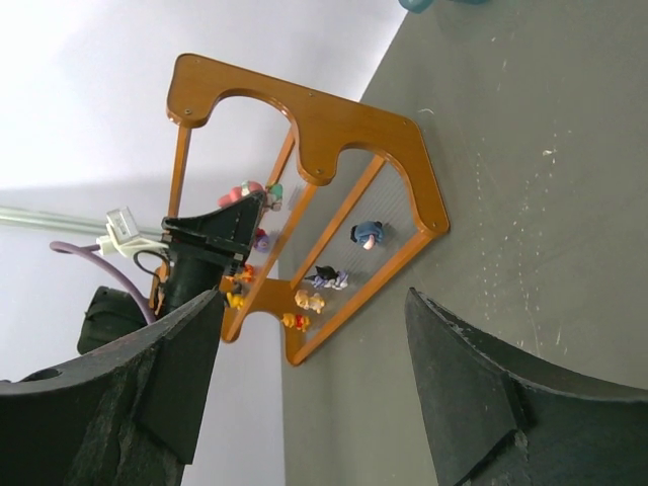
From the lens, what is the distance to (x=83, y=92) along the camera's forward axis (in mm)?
717

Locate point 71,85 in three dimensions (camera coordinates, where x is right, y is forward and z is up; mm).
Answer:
(-452, 702, 288)

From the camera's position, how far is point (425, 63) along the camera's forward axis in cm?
54.0

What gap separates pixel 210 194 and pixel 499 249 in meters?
0.759

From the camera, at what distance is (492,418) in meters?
0.078

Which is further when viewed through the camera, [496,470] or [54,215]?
[54,215]

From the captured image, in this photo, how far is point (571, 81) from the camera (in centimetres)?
32.3

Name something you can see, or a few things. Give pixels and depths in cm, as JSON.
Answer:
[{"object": "shelf", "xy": [334, 133], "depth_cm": 45.0}]

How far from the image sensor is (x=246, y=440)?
2.835 ft

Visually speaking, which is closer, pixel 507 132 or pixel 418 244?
pixel 507 132

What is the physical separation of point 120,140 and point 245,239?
53.0 centimetres

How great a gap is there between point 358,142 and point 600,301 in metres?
0.288

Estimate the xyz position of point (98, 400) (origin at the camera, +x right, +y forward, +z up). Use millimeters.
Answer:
(-38, 66, -26)

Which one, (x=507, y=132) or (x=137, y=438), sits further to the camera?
(x=507, y=132)

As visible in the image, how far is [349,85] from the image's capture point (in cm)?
75.0

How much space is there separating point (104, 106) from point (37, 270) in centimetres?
43.2

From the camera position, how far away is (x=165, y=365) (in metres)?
0.094

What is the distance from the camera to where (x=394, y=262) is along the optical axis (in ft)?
1.619
